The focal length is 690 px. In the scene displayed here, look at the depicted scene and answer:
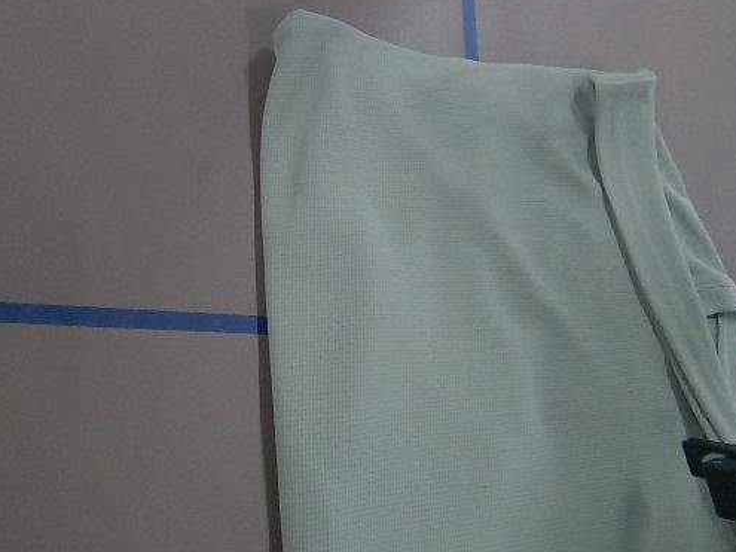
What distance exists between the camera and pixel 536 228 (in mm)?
454

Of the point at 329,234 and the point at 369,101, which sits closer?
the point at 329,234

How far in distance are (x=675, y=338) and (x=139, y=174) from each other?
1.153ft

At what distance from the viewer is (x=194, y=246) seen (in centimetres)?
37.0

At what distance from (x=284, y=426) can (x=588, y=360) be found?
19.9 centimetres

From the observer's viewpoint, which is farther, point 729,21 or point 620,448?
point 729,21

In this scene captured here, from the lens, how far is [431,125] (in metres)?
0.444

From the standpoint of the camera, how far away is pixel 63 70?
369 mm

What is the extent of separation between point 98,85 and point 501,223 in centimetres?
25.3

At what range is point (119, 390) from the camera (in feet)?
1.112

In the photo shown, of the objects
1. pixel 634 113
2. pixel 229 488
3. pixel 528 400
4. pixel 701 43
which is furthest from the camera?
pixel 701 43

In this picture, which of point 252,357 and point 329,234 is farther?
point 329,234

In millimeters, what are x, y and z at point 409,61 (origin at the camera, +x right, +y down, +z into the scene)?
(27, -139, 447)

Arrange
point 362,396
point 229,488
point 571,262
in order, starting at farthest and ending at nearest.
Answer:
point 571,262
point 362,396
point 229,488

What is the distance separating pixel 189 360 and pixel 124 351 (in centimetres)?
3.2

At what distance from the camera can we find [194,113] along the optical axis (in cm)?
39.0

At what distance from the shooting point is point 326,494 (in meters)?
0.358

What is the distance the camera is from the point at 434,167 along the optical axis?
43.7 centimetres

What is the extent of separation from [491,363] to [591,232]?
0.409ft

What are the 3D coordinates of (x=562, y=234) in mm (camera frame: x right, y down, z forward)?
(129, -28, 461)

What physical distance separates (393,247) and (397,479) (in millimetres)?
132

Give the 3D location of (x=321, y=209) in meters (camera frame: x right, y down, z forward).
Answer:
(-0.027, -0.039, 0.399)

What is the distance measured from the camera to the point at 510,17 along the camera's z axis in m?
0.494
